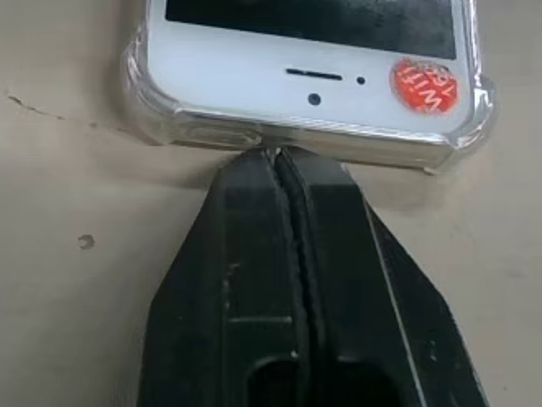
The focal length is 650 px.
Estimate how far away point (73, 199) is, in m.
0.097
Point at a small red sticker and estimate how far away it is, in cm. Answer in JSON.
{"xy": [427, 86], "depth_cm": 10.7}
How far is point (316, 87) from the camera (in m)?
0.104
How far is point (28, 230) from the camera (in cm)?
9.4
